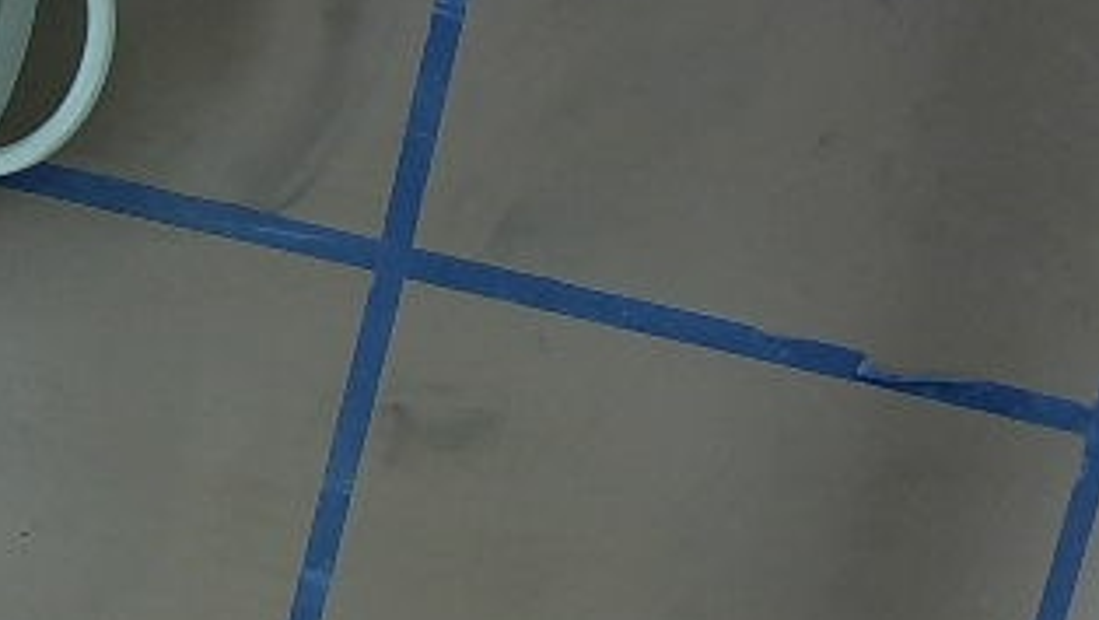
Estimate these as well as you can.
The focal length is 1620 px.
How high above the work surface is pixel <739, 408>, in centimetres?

0.0

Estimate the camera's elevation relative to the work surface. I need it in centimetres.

50.1

